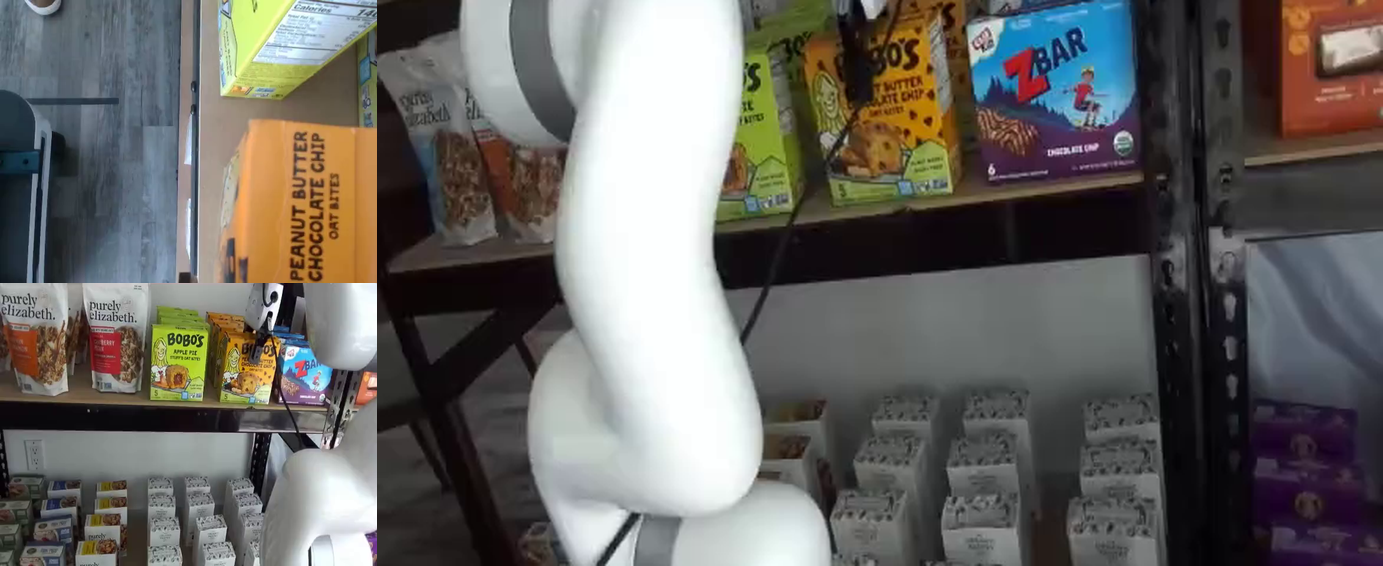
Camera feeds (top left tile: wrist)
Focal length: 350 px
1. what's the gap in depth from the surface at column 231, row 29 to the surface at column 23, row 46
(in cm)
78.9 cm.
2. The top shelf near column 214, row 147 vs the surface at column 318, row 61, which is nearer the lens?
The surface at column 318, row 61.
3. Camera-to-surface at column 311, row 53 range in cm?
19.3 cm.
